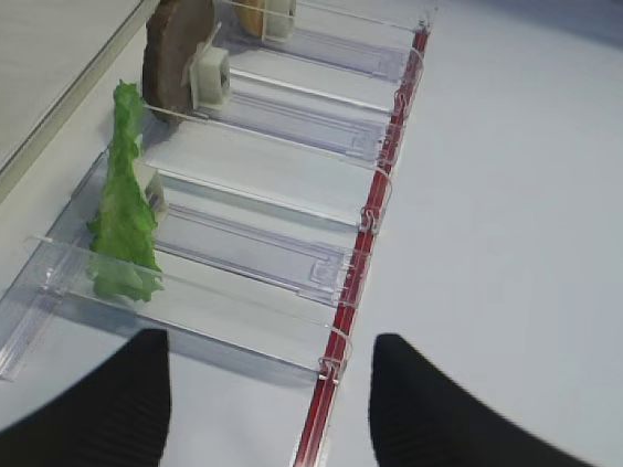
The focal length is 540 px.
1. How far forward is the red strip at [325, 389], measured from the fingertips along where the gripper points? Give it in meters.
0.135 m
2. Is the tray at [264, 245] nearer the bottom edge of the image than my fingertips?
no
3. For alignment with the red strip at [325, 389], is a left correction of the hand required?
no
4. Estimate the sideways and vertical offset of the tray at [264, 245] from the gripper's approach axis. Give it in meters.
left by 0.007 m / down by 0.055 m
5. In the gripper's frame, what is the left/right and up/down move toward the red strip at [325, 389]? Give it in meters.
right by 0.026 m / down by 0.107 m
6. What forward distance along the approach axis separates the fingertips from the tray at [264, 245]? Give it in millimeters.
211 mm
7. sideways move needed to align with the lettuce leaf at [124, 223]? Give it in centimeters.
left by 7.4 cm
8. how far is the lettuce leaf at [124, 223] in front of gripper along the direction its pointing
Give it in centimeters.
14.6 cm
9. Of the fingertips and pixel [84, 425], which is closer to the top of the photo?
the fingertips
